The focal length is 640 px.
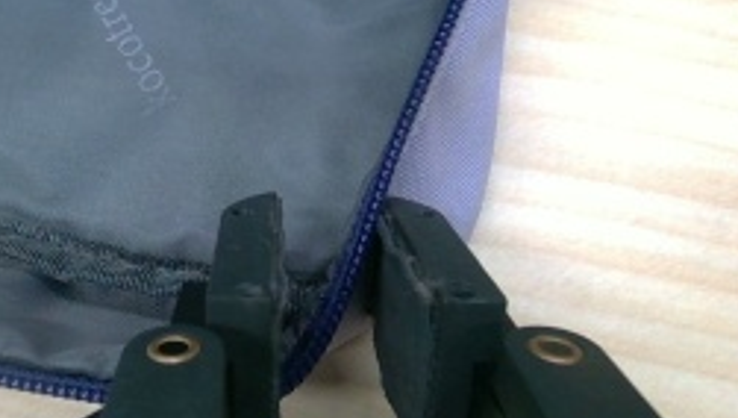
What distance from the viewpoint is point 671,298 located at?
13.8 centimetres

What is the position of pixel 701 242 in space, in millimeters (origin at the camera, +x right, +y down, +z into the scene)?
(67, 7, 142)

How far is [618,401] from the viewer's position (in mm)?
65

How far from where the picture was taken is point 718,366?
134mm

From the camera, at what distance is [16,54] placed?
0.139m

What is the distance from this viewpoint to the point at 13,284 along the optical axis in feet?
0.374

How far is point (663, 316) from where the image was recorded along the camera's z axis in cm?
13.6

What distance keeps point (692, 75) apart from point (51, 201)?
0.467 ft

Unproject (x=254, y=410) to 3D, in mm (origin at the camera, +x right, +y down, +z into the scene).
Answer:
(-13, 23, 73)

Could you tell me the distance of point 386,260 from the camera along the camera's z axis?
89mm

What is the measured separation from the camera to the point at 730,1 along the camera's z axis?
16.2 cm

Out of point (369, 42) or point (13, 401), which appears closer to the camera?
point (13, 401)

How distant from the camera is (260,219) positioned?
0.291 feet

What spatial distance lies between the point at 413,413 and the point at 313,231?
4.8cm

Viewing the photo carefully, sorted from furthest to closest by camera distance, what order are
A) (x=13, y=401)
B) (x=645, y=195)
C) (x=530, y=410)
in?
(x=645, y=195) > (x=13, y=401) > (x=530, y=410)

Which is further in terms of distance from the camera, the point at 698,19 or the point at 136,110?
the point at 698,19

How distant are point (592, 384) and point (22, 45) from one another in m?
0.138

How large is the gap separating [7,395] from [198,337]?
0.060m

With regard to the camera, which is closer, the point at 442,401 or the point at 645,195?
the point at 442,401

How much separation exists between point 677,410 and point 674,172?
0.161 feet

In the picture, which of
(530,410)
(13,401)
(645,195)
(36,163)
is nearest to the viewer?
(530,410)

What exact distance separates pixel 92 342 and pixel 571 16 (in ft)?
0.421

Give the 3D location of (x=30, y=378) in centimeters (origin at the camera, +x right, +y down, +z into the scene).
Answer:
(-5.4, 2.7, 9.5)
